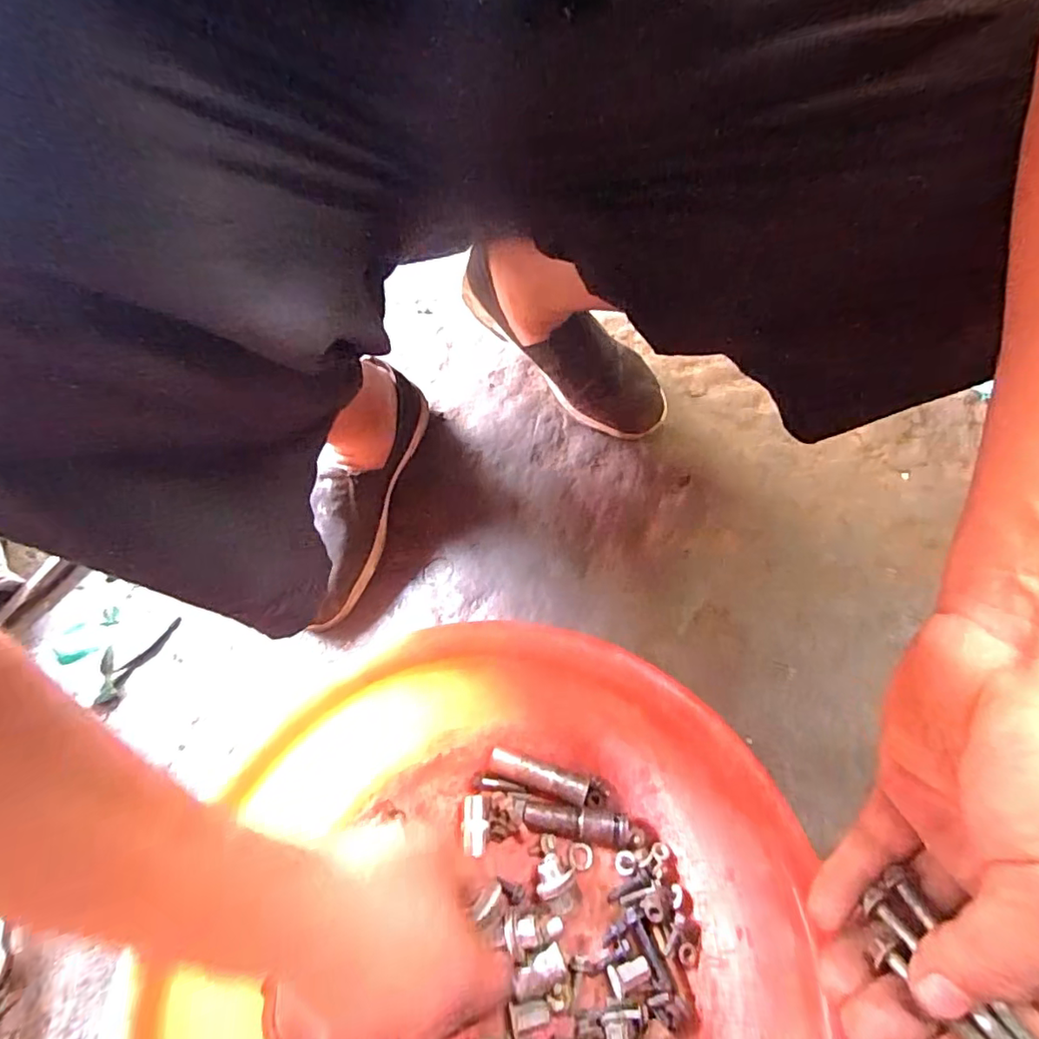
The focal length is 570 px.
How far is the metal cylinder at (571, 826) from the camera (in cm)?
41.6
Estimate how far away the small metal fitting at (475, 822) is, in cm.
42.0
